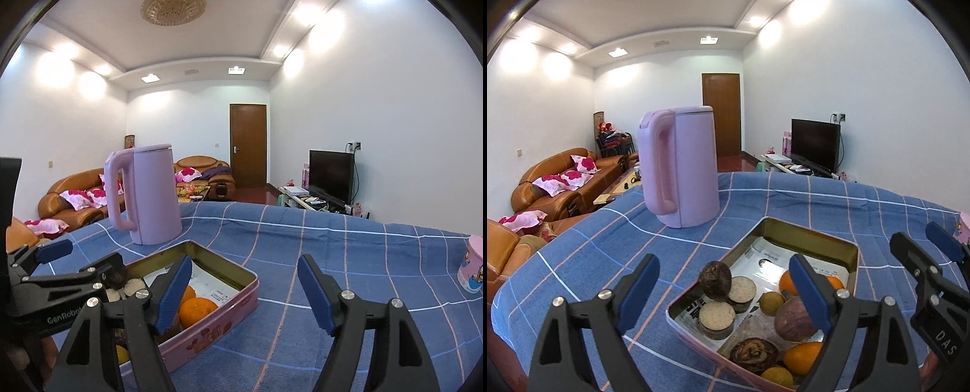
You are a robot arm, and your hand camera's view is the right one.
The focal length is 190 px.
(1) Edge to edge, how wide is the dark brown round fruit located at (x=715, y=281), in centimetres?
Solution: Around 3.2 centimetres, I'd say.
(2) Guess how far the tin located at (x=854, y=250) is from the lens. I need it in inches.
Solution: Around 7.7 inches.
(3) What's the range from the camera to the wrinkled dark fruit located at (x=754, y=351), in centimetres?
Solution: About 11.5 centimetres from the camera.
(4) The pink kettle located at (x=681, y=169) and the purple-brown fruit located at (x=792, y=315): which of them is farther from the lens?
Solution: The pink kettle is the farther one.
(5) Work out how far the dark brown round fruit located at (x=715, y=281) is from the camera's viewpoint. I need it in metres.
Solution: Estimated at 0.155 metres.
